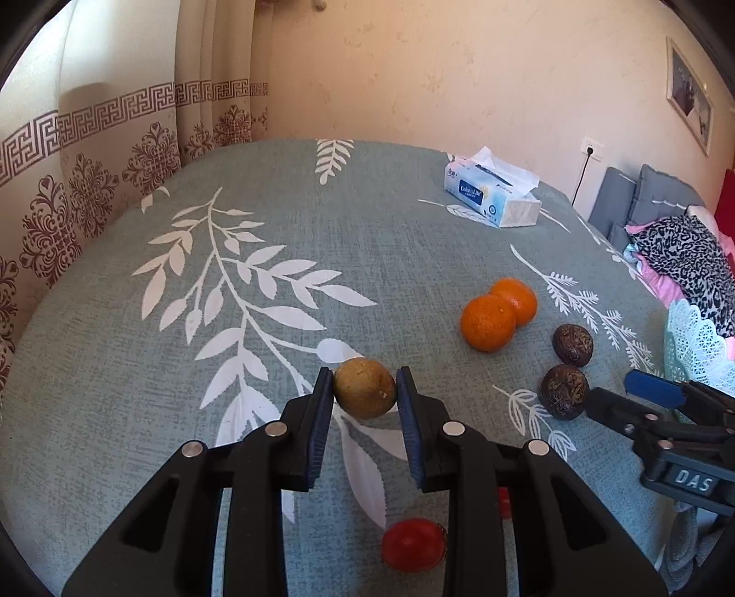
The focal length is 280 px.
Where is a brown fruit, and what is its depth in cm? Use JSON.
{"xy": [363, 384], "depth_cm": 10.9}
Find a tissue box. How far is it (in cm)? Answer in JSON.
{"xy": [476, 185], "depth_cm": 33.3}
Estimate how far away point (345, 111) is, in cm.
88.1
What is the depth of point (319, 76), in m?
0.777
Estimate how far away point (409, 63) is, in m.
0.756
